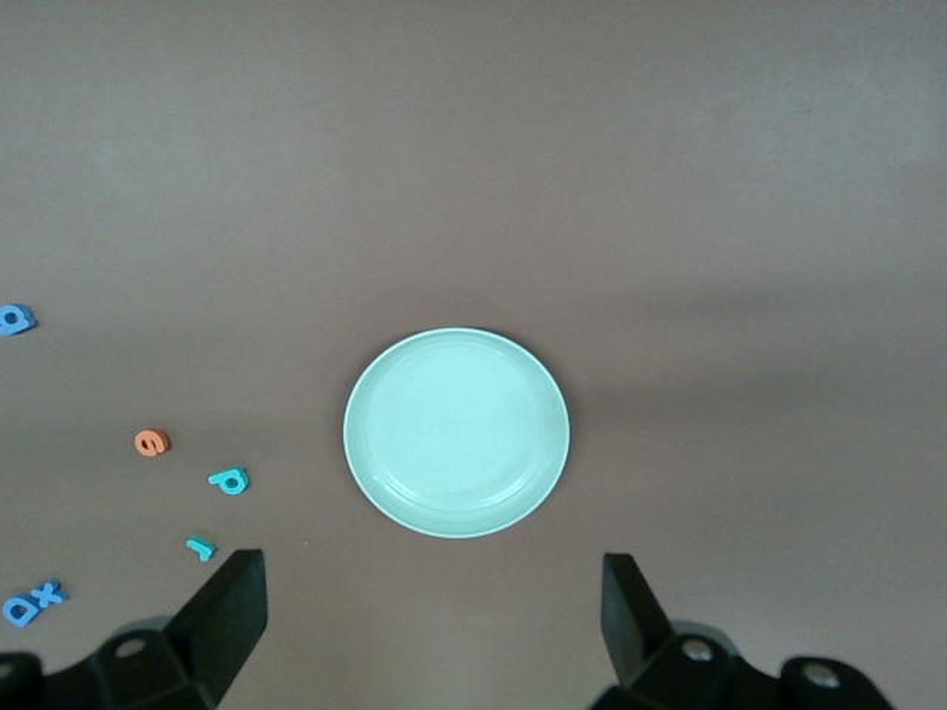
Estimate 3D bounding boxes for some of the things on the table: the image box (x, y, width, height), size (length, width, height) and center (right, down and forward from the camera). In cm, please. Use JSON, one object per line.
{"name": "light turquoise plate", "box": [343, 328, 227, 210], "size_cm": [19.3, 19.2, 2.0], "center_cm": [-1.5, 7.2, 51.8]}

